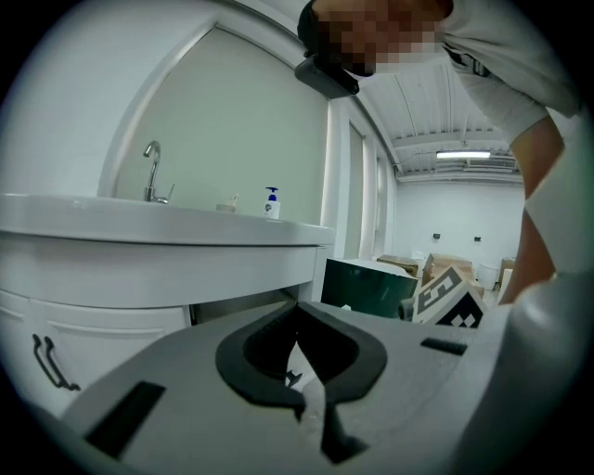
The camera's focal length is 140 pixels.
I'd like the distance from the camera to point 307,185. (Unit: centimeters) 128.5 centimeters
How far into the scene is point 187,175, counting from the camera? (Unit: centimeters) 63.0 centimeters
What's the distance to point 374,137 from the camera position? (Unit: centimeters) 211.4 centimeters
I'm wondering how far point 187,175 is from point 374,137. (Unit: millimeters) 2985 millimeters
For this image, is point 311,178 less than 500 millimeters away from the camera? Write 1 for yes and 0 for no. 0
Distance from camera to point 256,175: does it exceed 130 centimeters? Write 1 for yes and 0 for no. 0
